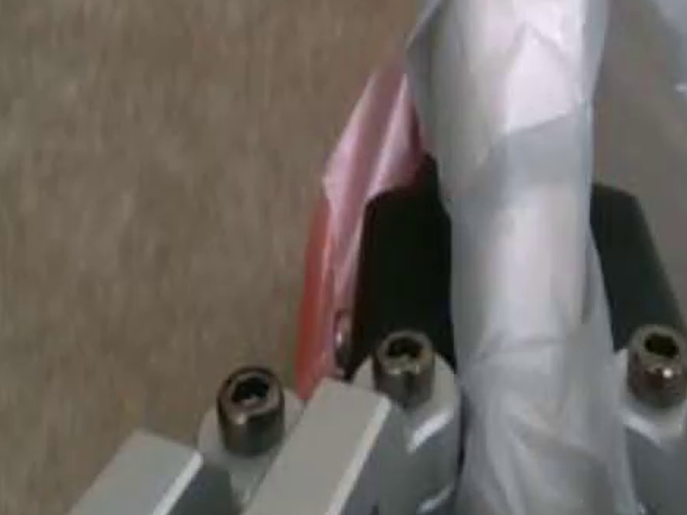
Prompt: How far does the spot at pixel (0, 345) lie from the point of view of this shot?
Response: Close to 36.2 centimetres.

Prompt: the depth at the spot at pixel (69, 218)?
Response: It's roughly 38.3 centimetres from the lens.

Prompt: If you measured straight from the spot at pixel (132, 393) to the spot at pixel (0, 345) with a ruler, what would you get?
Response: Looks like 5.9 centimetres.

